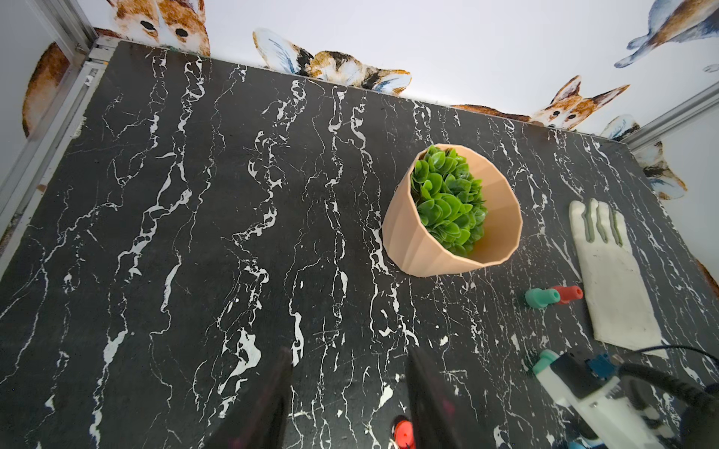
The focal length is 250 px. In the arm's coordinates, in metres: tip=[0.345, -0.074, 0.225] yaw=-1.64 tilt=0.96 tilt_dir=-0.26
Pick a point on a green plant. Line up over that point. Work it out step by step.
Green plant: at (445, 189)
Going straight down, the gripper lands at: (301, 356)
Offset right in the picture ≈ 0.118 m
Offset up in the picture ≈ 0.139 m
Picture right, in the arm's axes = (cos(yaw), sin(yaw)) = (cos(-1.64), sin(-1.64)) = (-0.069, -0.998)
Picture up, in the arm's axes = (-sin(yaw), cos(yaw)) = (0.998, -0.069)
Move = offset right * picture right + offset up * picture up = 0.118 * (-0.069, -0.998) + 0.139 * (0.998, -0.069) = (0.131, -0.127) m
New position = tip + move = (0.345, -0.074) + (0.131, -0.127) = (0.476, -0.201) m
Distance to move = sqrt(0.131^2 + (-0.127)^2) = 0.182 m
Lined up to begin with (within 0.02 m)? 0.182 >= 0.02, so no
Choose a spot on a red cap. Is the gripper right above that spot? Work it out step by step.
Red cap: at (570, 293)
Going straight down, the gripper lands at: (301, 356)
Offset right in the picture ≈ 0.372 m
Offset up in the picture ≈ 0.074 m
Picture right, in the arm's axes = (cos(yaw), sin(yaw)) = (cos(-1.64), sin(-1.64)) = (-0.069, -0.998)
Picture up, in the arm's axes = (-sin(yaw), cos(yaw)) = (0.998, -0.069)
Move = offset right * picture right + offset up * picture up = 0.372 * (-0.069, -0.998) + 0.074 * (0.998, -0.069) = (0.048, -0.376) m
New position = tip + move = (0.345, -0.074) + (0.048, -0.376) = (0.393, -0.450) m
Distance to move = sqrt(0.048^2 + (-0.376)^2) = 0.379 m
Lined up (within 0.02 m)? 0.379 >= 0.02, so no
